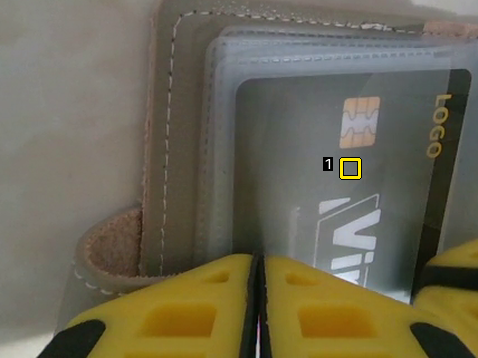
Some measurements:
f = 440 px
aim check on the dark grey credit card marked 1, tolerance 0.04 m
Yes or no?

Yes.

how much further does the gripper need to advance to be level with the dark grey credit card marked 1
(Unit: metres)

0.011

